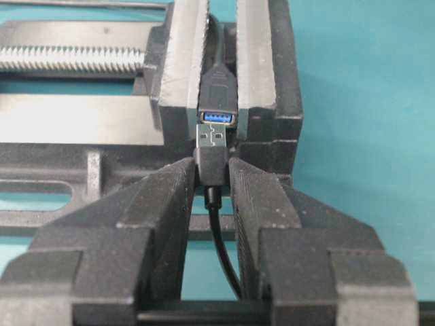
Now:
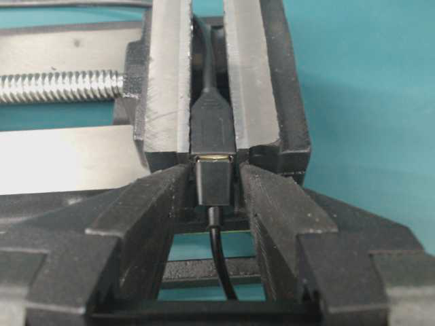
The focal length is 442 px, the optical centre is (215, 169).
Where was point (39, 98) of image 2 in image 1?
[71, 68]
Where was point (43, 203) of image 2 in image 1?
[65, 155]
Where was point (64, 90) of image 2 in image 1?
[93, 62]
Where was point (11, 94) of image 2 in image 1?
[47, 62]
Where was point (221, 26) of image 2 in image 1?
[234, 26]
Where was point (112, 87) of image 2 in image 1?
[134, 63]
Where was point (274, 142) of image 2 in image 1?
[271, 105]
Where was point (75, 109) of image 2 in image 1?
[98, 87]
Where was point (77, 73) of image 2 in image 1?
[106, 48]
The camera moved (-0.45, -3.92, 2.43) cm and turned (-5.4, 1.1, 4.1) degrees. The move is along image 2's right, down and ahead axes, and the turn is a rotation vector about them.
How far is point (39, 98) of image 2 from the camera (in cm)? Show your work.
Same point in image 1: (71, 68)
Lens distortion: small
Corrected for the turn = (71, 68) rotated by (5.4, -1.1, -4.1) degrees = (49, 34)
Parallax in y = 34 - 98 = -64 px
Pixels from centre = 34 - 169 = -135 px
Depth = (focal length * move down - pixels from centre * move ahead) / parallax = (442 * (-3.92) - (-135) * 2.43) / (-64) = (-1732.64 - (-328.05)) / (-64) = -1404.59 / (-64) = 21.9 cm
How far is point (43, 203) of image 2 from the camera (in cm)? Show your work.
Same point in image 1: (65, 155)
Lens distortion: small
Corrected for the turn = (65, 155) rotated by (5.4, -1.1, -4.1) degrees = (52, 124)
Parallax in y = 124 - 203 = -79 px
Pixels from centre = 124 - 169 = -45 px
Depth = (focal length * move down - pixels from centre * move ahead) / parallax = (442 * (-3.92) - (-45) * 2.43) / (-79) = (-1732.64 - (-109.35)) / (-79) = -1623.29 / (-79) = 20.5 cm
